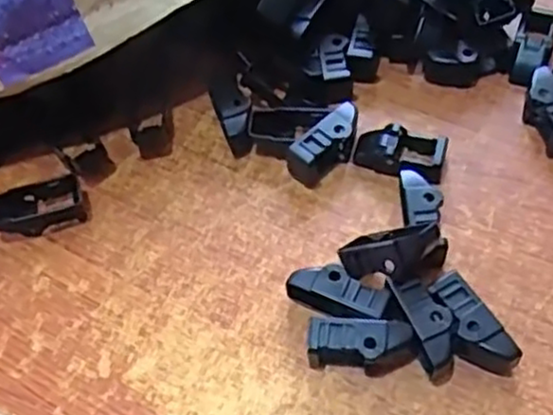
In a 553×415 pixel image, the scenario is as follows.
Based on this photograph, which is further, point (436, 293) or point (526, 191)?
point (526, 191)

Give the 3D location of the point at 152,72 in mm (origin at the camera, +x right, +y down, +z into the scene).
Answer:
(-75, -82, 439)

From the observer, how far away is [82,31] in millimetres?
378

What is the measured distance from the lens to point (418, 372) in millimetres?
342

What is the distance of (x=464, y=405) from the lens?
13.03 inches

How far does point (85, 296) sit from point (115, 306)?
0.02 m

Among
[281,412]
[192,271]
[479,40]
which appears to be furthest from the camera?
[479,40]

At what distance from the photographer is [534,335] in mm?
346

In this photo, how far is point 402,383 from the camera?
1.115 feet

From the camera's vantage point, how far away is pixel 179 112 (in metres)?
0.44

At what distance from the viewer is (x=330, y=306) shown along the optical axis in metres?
0.35

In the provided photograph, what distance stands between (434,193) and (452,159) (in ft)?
0.14

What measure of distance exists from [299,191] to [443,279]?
99 mm

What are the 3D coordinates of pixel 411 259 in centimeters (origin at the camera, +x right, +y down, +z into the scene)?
(6.2, 2.4, 33.2)

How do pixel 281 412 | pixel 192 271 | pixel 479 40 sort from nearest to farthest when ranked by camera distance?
pixel 281 412
pixel 192 271
pixel 479 40

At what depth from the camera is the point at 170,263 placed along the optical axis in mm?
383

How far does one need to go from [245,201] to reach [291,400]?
114 mm

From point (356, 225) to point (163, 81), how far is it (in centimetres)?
15.1

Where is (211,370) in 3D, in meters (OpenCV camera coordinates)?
(-0.031, 0.079, 0.350)

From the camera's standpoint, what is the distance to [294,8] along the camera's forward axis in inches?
15.97

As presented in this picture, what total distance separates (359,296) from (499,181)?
113 mm

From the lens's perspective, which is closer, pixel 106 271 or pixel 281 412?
pixel 281 412

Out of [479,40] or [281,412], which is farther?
[479,40]
